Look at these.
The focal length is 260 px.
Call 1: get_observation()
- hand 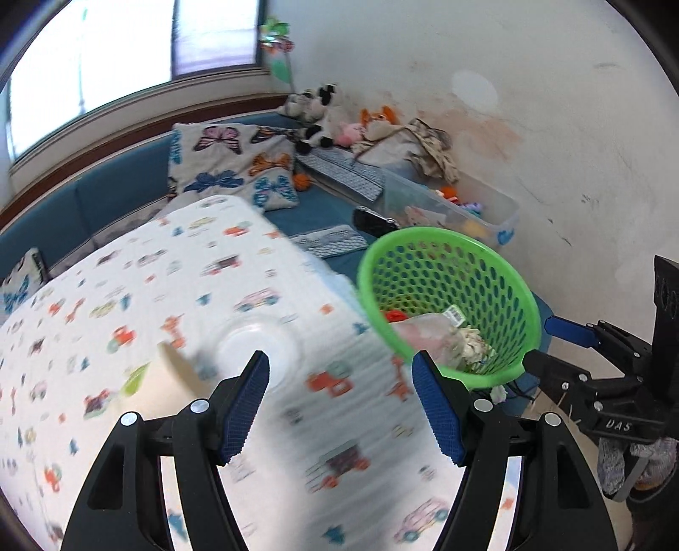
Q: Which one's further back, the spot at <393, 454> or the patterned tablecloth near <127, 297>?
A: The patterned tablecloth near <127, 297> lies farther out.
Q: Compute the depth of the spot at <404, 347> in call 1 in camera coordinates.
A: About 24.9 centimeters.
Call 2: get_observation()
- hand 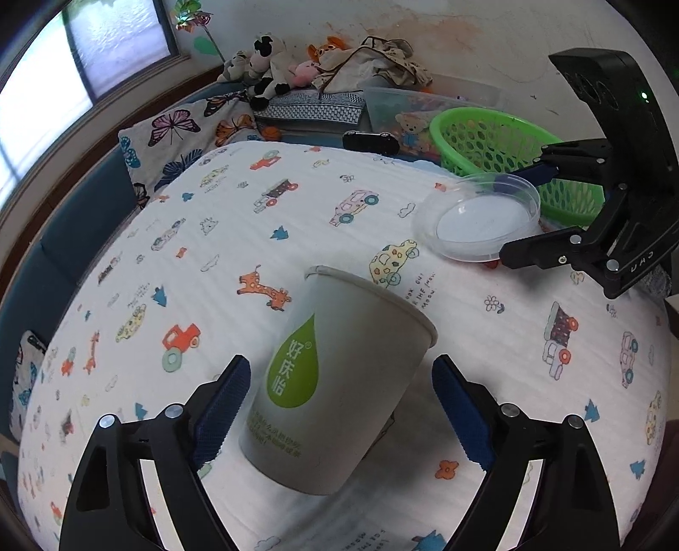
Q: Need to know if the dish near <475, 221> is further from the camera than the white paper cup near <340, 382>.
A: yes
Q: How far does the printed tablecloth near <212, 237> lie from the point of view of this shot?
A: Around 23.5 centimeters.
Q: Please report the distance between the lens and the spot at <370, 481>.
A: Close to 11.2 centimeters.
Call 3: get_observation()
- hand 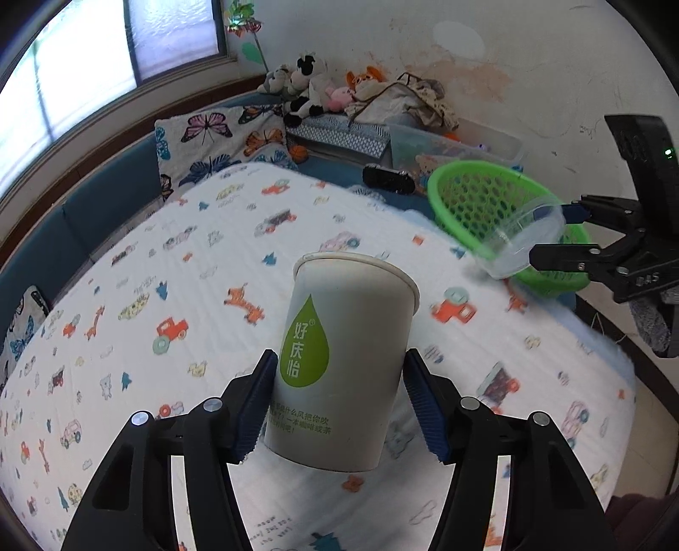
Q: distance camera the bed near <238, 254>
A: 26.8 centimeters.
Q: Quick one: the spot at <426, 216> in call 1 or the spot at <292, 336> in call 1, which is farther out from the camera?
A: The spot at <426, 216> in call 1, it's more distant.
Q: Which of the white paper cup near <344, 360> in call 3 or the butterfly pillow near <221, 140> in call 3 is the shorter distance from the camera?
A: The white paper cup is closest.
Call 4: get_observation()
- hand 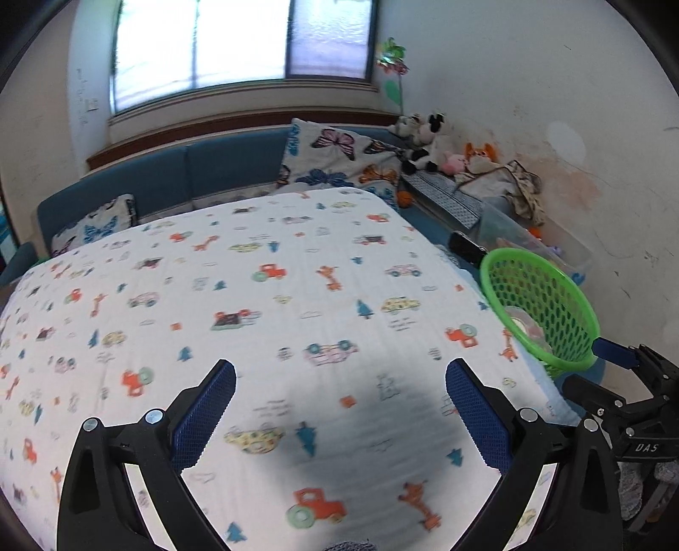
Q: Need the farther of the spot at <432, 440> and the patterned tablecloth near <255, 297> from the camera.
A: That would be the patterned tablecloth near <255, 297>.
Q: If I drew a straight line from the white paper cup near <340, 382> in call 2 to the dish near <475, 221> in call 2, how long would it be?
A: I get 16.5 centimeters.
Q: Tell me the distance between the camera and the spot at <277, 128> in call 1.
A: Estimated at 106.1 centimeters.
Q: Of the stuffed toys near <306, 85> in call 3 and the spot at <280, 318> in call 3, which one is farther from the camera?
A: My answer is the stuffed toys near <306, 85> in call 3.
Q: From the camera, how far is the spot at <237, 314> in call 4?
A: I'd say 28.8 centimeters.
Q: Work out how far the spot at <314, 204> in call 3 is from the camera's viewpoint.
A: About 31.5 centimeters.
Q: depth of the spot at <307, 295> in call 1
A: The camera is 30.5 centimeters from the spot at <307, 295> in call 1.
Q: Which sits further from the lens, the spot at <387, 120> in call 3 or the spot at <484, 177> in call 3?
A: Probably the spot at <387, 120> in call 3.
